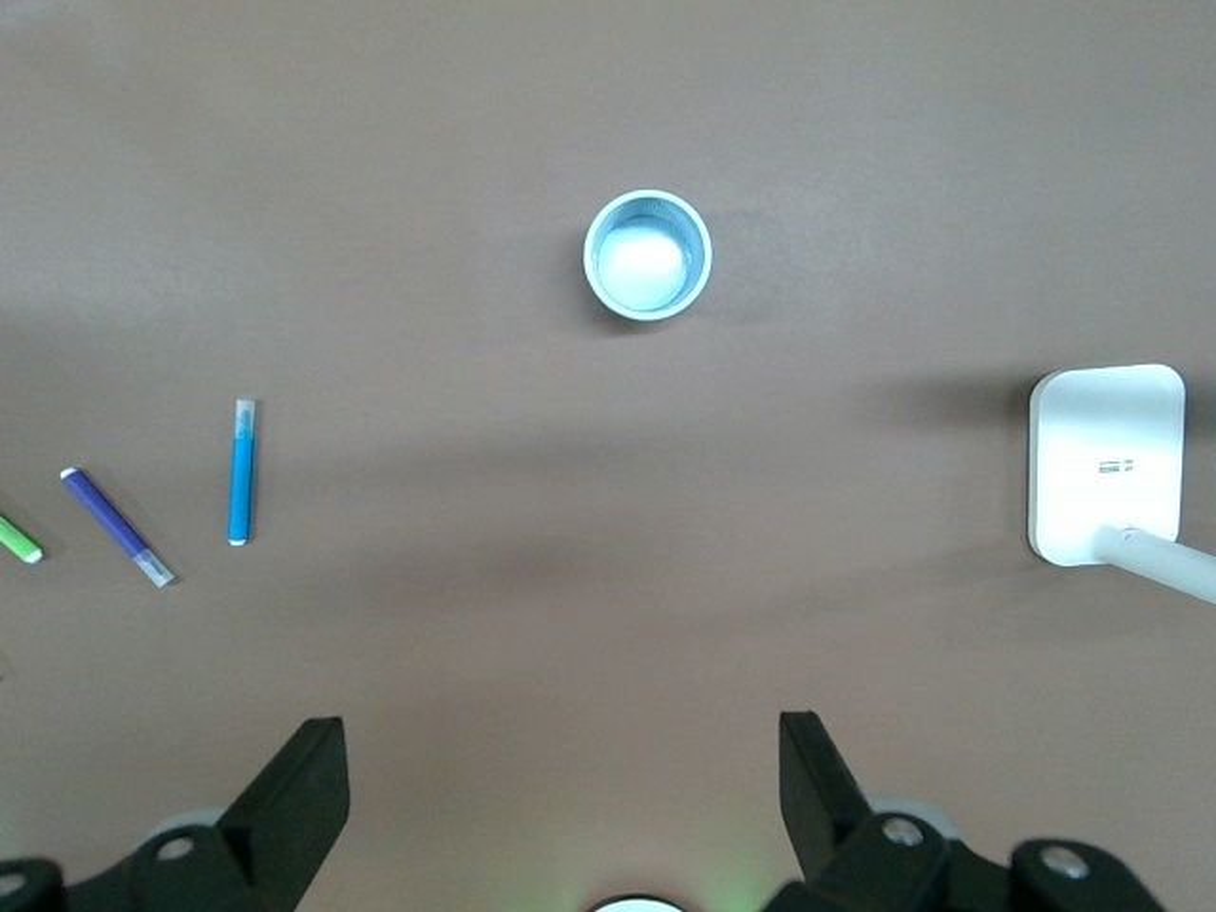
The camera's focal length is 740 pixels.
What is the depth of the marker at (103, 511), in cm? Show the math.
Physical size ~ 13.0 cm
Opposite edges: (66, 469), (166, 582)
Size in the image = sqrt((166 - 66)**2 + (582 - 469)**2) = 151 px
Distance from the camera = focal length * physical size / size in the image = 740 * 13.0 / 151 = 63.7 cm
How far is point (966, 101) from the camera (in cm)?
58.1
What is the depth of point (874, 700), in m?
0.67
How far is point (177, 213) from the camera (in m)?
0.61
